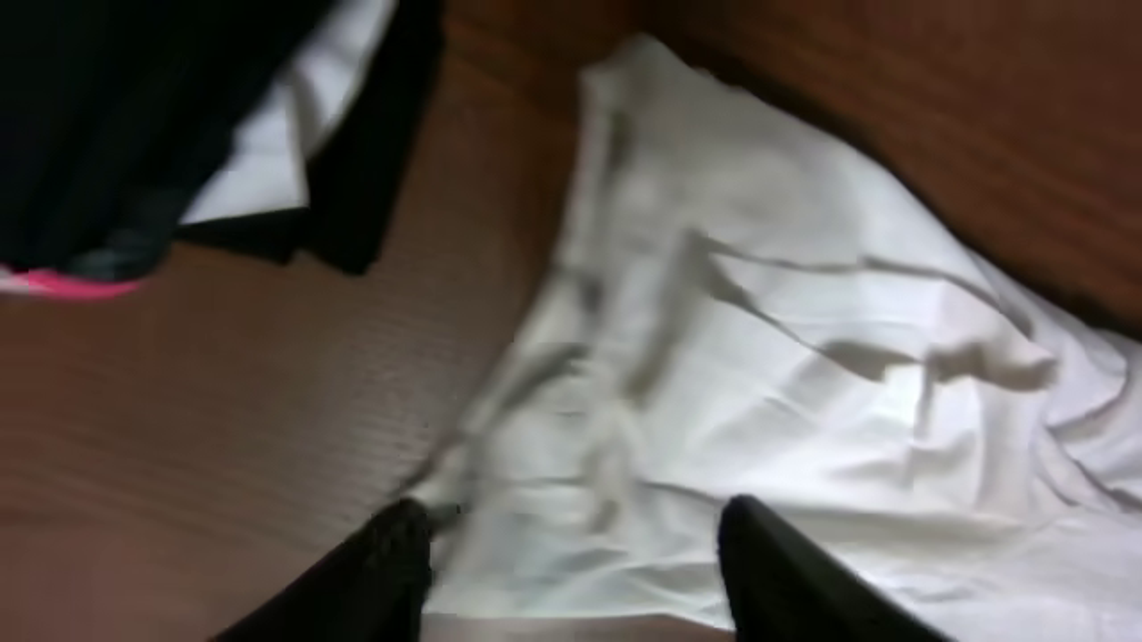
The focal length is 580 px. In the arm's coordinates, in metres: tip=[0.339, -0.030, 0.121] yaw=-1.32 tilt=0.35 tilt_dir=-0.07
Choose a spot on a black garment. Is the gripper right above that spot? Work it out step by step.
Black garment: at (143, 127)
Going straight down, the gripper lands at: (533, 367)
Offset right in the picture ≈ -0.093 m
Offset up in the picture ≈ 0.072 m
Picture right, in the arm's axes = (cos(yaw), sin(yaw)) = (cos(-1.32), sin(-1.32)) = (0.248, -0.969)
Picture up, in the arm's axes = (-sin(yaw), cos(yaw)) = (0.969, 0.248)
Move = offset right · picture right + offset up · picture up = -0.093 · (0.248, -0.969) + 0.072 · (0.969, 0.248) = (0.047, 0.108) m
Goal = tip + move = (0.339, -0.030) + (0.047, 0.108) = (0.386, 0.078) m
Distance to move = √(0.047² + 0.108²) = 0.118 m
Lined up (within 0.02 m)? 0.118 ≥ 0.02, so no
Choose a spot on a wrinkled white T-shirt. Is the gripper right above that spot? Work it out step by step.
Wrinkled white T-shirt: at (803, 357)
Going straight down, the gripper lands at: (533, 367)
Offset right in the picture ≈ 0.105 m
Offset up in the picture ≈ 0.005 m
Picture right, in the arm's axes = (cos(yaw), sin(yaw)) = (cos(-1.32), sin(-1.32)) = (0.248, -0.969)
Picture up, in the arm's axes = (-sin(yaw), cos(yaw)) = (0.969, 0.248)
Move = offset right · picture right + offset up · picture up = 0.105 · (0.248, -0.969) + 0.005 · (0.969, 0.248) = (0.031, -0.101) m
Goal = tip + move = (0.339, -0.030) + (0.031, -0.101) = (0.370, -0.131) m
Distance to move = √(0.031² + (-0.101)²) = 0.106 m
Lined up (within 0.02 m)? 0.106 ≥ 0.02, so no
